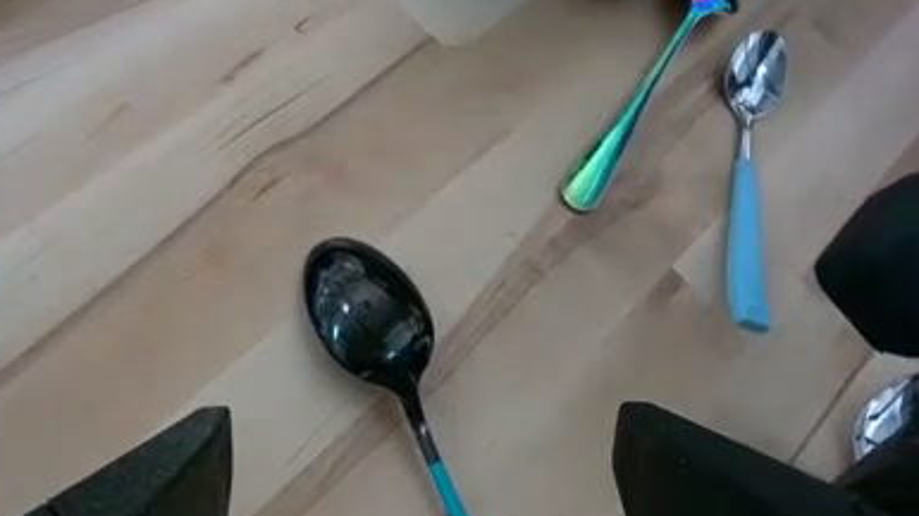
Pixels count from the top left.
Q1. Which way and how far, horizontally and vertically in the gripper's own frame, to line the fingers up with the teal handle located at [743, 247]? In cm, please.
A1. Right by 15.2 centimetres, then down by 3.4 centimetres

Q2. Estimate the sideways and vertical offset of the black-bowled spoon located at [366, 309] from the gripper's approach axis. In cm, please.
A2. Left by 0.7 centimetres, then down by 4.2 centimetres

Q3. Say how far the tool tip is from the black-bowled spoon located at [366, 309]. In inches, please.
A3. 6.6 inches

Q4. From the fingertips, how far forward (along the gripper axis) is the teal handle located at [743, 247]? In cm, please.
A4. 21.5 centimetres

